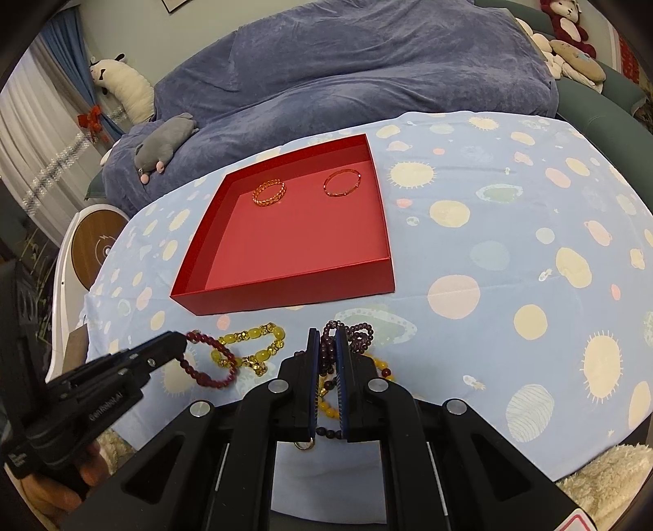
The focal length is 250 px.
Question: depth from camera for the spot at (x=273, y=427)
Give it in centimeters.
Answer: 6.5 cm.

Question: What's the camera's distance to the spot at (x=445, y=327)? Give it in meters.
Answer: 0.193 m.

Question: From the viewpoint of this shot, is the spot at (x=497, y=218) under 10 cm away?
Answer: No.

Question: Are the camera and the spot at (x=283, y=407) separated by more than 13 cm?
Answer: No.

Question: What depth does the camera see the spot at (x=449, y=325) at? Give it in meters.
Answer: 0.193 m.

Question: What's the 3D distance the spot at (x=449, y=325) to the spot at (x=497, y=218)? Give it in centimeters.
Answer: 14.4 cm.

